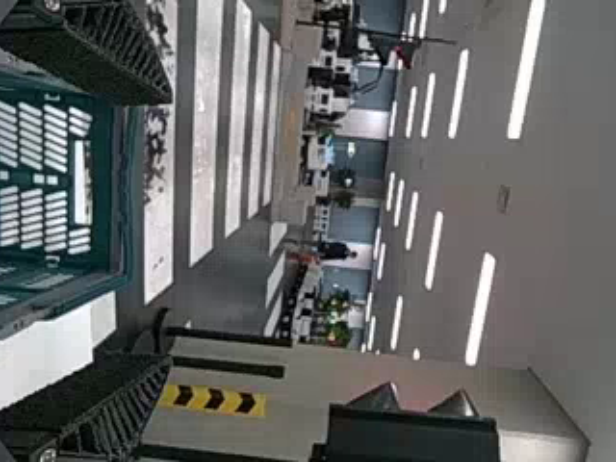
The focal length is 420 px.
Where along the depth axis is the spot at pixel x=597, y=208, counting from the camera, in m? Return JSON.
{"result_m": 2.48}
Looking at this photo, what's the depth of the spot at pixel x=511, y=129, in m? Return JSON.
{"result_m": 3.94}
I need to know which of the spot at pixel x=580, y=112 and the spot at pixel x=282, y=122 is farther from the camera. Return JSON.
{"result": "spot at pixel x=282, y=122"}
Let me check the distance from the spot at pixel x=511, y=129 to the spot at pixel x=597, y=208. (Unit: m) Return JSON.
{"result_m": 1.70}
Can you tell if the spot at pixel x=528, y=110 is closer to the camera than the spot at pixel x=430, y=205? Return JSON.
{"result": true}
